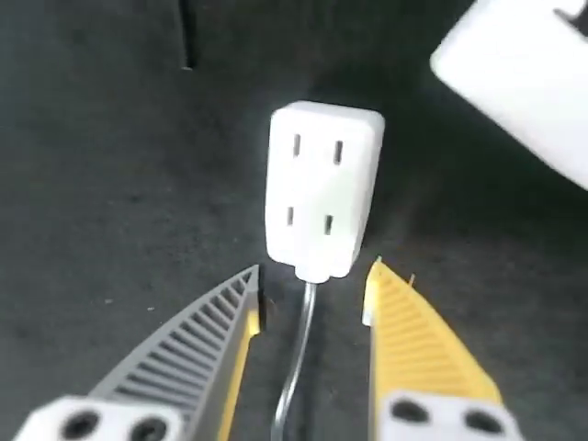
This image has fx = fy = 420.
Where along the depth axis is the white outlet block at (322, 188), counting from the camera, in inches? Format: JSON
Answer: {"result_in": 4.8}
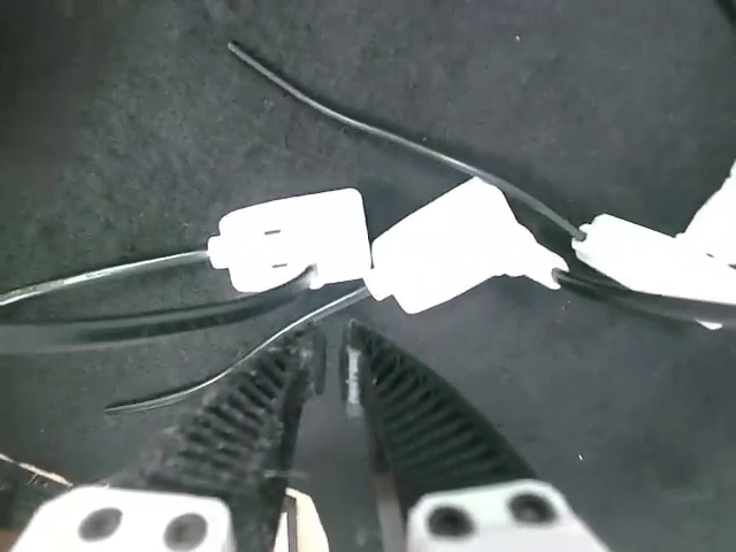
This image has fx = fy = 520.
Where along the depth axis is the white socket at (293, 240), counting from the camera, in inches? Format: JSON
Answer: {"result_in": 7.0}
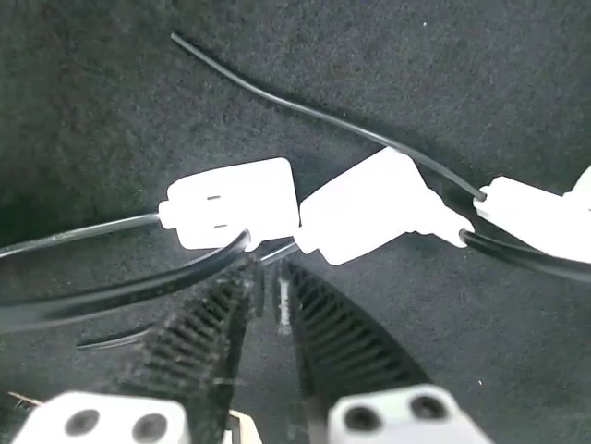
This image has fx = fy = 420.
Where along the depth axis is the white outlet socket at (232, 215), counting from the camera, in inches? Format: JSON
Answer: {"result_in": 6.5}
